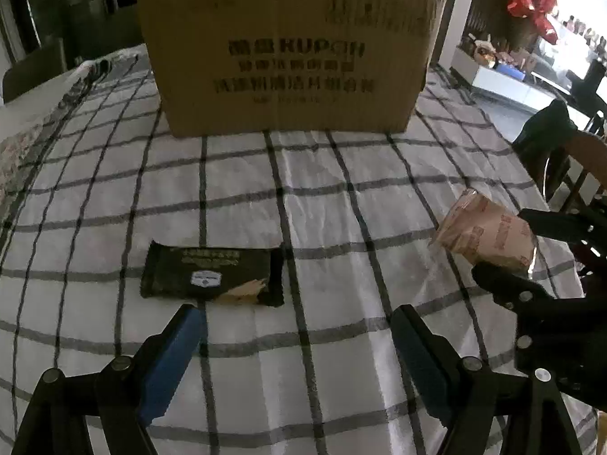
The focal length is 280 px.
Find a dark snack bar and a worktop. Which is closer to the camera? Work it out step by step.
Dark snack bar: pixel (212, 274), depth: about 15.7 cm
Worktop: pixel (322, 207), depth: about 19.8 cm
Compare the depths: 15.7 < 19.8
Answer: dark snack bar
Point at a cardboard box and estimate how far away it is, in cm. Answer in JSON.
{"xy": [286, 50], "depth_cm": 17.3}
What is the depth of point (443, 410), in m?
0.061
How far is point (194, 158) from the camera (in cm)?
22.5
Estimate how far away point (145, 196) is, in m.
0.202
